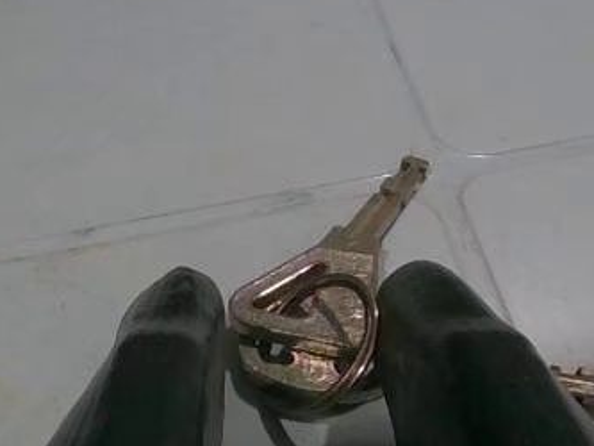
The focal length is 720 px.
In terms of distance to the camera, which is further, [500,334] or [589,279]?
[589,279]

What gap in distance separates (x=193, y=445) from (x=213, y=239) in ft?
0.223

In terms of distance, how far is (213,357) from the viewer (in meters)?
0.086

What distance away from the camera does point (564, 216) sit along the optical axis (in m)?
0.140

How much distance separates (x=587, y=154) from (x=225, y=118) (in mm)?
76

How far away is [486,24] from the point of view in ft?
0.641

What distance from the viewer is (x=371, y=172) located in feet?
0.484

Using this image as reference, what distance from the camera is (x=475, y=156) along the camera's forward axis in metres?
0.152

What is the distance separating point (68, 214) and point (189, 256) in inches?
1.06

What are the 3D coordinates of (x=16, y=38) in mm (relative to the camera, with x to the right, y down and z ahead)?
(-71, -47, 184)

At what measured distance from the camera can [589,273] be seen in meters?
0.130

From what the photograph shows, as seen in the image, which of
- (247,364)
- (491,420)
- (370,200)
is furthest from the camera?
(370,200)

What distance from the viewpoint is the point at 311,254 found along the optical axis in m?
0.127

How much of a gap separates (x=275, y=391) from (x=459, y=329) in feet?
0.124

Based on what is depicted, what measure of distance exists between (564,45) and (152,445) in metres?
0.161

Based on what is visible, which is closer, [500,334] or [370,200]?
[500,334]

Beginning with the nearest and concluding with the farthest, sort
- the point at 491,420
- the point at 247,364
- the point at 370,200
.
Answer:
the point at 491,420 < the point at 247,364 < the point at 370,200

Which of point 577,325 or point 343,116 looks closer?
point 577,325

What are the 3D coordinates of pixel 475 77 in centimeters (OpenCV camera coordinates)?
(4.1, -3.4, 17.4)

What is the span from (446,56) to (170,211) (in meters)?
0.085

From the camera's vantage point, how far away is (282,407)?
0.111 meters

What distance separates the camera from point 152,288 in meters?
0.099

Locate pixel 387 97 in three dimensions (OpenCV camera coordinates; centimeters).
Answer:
(2.0, -2.8, 16.7)
